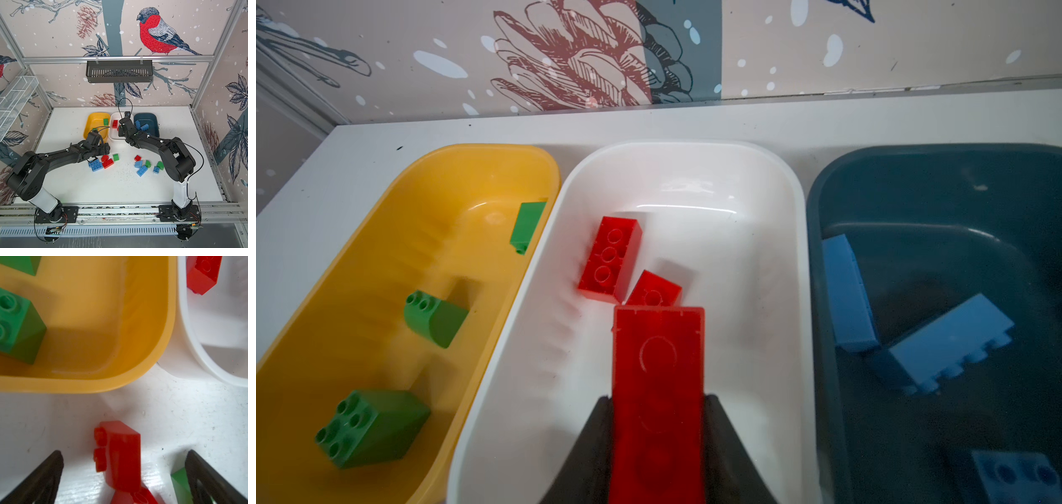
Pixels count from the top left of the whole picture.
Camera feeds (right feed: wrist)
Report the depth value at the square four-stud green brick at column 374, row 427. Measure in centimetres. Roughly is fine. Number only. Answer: 18
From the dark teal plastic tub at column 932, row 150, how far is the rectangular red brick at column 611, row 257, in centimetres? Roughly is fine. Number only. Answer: 22
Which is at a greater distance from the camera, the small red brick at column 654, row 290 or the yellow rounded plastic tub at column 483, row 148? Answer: yellow rounded plastic tub
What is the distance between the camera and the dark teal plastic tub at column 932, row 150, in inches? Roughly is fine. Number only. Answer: 7
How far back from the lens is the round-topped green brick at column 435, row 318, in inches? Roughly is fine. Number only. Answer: 9
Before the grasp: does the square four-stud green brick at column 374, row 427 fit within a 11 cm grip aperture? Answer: yes
